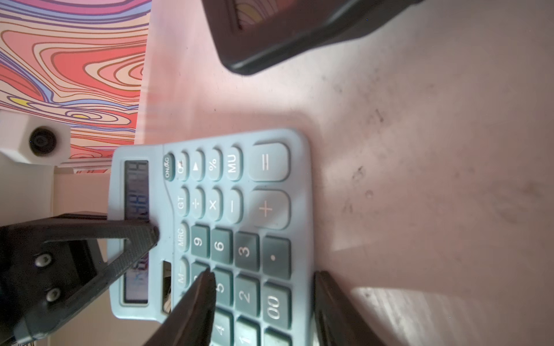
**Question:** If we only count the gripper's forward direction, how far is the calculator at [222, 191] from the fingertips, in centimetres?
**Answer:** 3.5 cm.

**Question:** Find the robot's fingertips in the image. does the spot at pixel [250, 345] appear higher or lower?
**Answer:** Lower.

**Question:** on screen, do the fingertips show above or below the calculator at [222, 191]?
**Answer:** Below.

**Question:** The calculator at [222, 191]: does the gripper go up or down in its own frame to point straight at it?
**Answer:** Up.

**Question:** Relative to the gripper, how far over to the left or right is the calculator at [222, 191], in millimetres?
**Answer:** 28 mm to the left.

